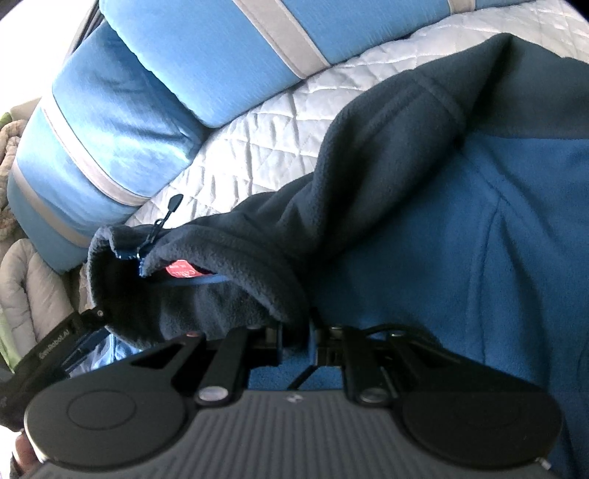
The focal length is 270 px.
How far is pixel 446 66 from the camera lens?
0.124 m

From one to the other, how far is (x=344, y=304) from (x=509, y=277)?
100 millimetres

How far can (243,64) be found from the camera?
26.9 cm

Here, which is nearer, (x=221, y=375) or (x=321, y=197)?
(x=221, y=375)

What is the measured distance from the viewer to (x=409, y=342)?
7.8cm

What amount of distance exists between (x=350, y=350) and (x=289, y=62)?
0.312 metres

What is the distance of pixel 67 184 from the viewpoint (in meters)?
0.373

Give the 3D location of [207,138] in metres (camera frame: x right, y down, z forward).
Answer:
(-0.130, -0.167, 0.383)

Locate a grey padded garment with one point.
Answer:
[29, 287]

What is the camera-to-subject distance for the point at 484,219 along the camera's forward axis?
124 millimetres

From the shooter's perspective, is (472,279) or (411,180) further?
(411,180)

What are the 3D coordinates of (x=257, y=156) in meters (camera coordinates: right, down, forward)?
(-0.038, -0.103, 0.297)

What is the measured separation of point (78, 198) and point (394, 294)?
1.766 ft

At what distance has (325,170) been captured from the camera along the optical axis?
14.8 cm

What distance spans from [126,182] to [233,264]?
0.389 m

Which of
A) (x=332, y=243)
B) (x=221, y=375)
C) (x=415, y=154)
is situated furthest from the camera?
(x=332, y=243)

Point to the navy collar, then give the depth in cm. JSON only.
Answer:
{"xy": [235, 265], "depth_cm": 12.1}

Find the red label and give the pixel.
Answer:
(182, 271)

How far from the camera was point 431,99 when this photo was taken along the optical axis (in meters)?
0.129

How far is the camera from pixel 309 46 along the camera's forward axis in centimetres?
24.8
